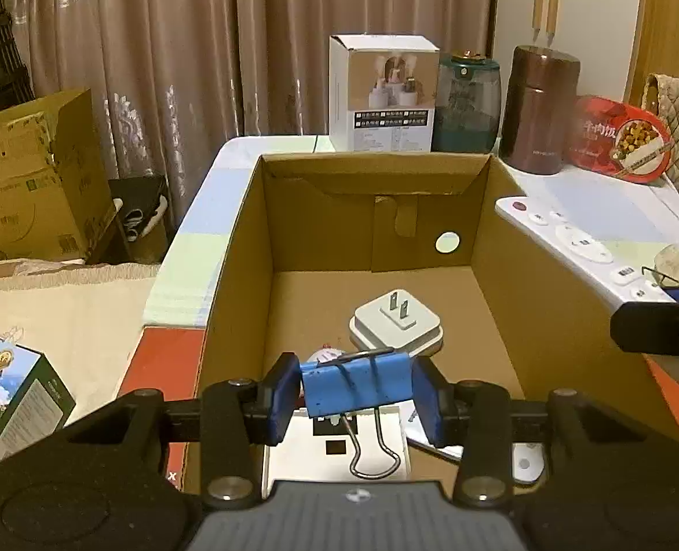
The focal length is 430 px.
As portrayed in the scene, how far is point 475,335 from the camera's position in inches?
14.57

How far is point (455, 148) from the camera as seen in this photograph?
0.633m

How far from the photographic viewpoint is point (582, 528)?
0.146ft

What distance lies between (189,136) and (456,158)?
144.1 cm

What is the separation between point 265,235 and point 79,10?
5.022 ft

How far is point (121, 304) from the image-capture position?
0.805 meters

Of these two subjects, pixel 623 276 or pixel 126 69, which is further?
pixel 126 69

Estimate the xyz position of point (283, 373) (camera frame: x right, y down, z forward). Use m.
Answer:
(-0.017, 0.030, 0.128)

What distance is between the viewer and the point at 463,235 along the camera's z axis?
42.3cm

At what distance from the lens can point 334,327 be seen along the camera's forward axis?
38.3cm

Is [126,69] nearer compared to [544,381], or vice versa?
[544,381]

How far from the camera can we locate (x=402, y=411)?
0.293 metres

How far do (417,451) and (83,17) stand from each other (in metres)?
1.741

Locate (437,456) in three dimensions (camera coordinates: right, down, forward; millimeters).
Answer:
(65, 124, 272)

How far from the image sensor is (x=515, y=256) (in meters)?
0.333

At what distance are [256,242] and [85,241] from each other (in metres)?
0.906

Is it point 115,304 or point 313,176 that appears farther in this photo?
point 115,304

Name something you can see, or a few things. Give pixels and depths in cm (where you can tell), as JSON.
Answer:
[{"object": "blue metal binder clip", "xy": [356, 384], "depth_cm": 14.7}, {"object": "open brown cardboard box", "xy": [242, 262]}, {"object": "white plug adapter", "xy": [397, 327], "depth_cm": 34.3}]
